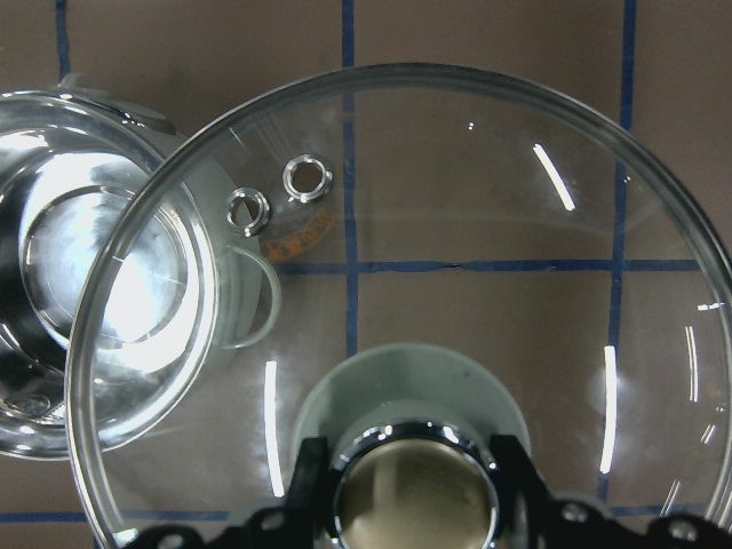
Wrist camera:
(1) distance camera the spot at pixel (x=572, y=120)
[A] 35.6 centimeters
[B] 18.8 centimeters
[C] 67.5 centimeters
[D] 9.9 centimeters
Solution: [B]
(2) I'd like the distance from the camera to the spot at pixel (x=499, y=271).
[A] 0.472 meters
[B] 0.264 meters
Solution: [A]
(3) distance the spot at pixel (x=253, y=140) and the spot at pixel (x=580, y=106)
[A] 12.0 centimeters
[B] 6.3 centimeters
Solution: [A]
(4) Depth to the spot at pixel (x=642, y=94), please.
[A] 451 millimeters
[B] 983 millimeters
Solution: [A]
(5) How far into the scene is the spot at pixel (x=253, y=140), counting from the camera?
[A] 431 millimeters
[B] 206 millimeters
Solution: [B]
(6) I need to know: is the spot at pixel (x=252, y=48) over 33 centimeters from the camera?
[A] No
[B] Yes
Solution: [B]
